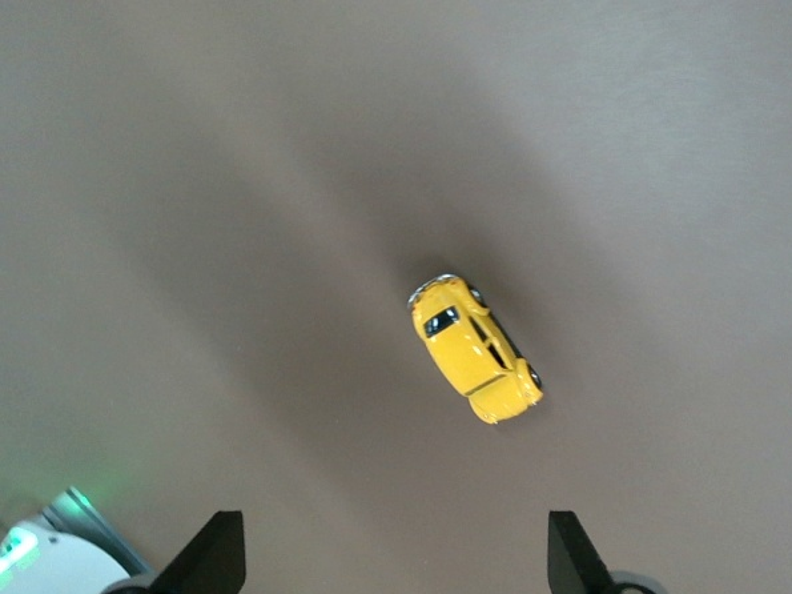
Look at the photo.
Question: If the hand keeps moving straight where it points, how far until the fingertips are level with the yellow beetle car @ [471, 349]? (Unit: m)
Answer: About 0.157 m, forward only.

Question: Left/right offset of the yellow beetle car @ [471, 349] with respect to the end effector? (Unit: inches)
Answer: From here, 1.4 in to the right.

